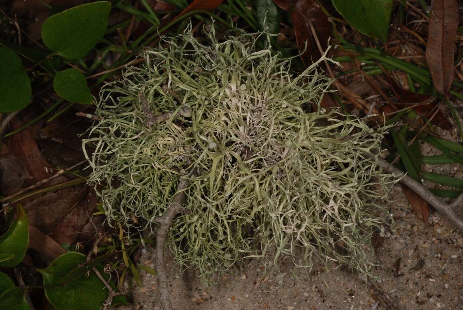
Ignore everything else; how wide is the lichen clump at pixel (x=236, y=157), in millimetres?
about 138 mm
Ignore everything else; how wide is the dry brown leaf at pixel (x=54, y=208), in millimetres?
about 24 mm
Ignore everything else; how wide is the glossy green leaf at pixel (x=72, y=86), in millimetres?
about 14 mm
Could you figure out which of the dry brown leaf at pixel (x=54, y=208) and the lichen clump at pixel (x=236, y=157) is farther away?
the dry brown leaf
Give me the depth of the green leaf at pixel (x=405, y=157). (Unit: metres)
about 0.337 m
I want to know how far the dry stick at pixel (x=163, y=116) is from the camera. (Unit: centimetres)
about 29.8 cm
